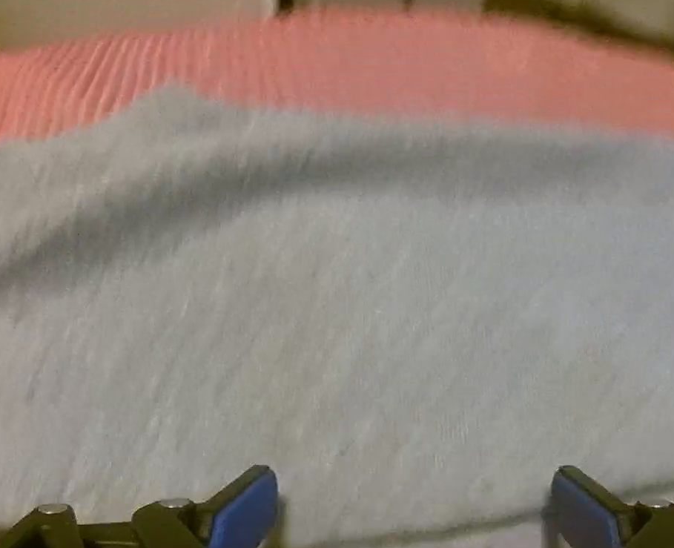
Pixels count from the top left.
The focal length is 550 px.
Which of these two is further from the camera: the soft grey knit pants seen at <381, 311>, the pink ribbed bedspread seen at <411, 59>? pink ribbed bedspread
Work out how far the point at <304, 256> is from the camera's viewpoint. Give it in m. 0.23
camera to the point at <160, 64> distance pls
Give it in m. 0.42
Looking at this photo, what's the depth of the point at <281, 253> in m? 0.23
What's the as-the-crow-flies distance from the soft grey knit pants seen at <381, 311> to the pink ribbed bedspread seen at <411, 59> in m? 0.29
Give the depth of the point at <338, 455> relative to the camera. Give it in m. 0.17
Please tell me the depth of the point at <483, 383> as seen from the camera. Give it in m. 0.18
